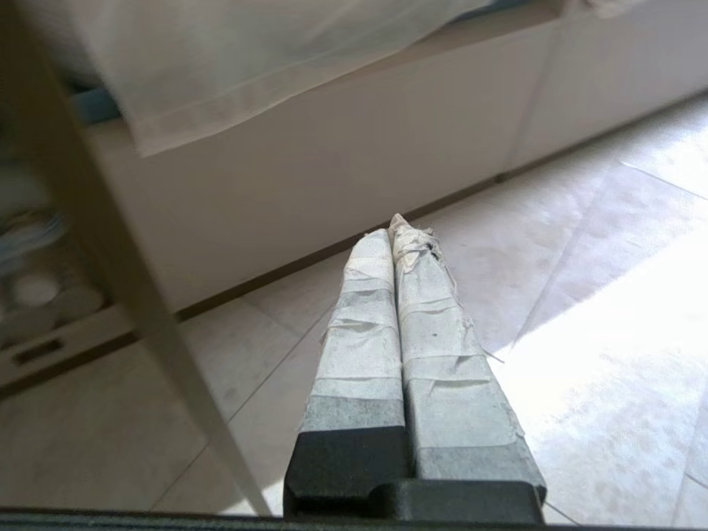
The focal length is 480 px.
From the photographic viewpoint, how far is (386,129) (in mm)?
822

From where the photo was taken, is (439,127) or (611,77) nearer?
(439,127)

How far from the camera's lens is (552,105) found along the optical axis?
1077 mm

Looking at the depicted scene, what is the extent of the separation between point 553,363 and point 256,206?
2.091ft

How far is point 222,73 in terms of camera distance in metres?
0.624

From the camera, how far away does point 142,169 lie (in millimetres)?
625

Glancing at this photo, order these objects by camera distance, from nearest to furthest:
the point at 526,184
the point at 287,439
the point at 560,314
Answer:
the point at 287,439
the point at 560,314
the point at 526,184

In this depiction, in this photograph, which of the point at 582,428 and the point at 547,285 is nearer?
the point at 582,428

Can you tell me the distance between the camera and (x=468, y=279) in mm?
1025

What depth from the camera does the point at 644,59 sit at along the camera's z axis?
116.5 cm

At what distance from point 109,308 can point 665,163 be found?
142.6 cm

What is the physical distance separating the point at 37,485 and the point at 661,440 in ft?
3.466

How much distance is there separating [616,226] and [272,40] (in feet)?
3.069

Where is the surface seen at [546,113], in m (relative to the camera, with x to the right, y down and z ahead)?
(0.446, -0.350, 1.087)

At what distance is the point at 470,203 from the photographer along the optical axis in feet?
3.817

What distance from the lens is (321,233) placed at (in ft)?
3.098

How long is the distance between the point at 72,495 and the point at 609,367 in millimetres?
975

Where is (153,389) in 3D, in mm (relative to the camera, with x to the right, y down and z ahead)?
(-357, 222, 838)

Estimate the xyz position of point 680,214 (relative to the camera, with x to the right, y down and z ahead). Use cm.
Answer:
(83.3, -13.1, 119.3)

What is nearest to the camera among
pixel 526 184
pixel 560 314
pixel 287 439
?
pixel 287 439

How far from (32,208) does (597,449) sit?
1031mm

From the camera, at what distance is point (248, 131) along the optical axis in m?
0.671

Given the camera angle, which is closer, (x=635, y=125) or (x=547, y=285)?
(x=547, y=285)
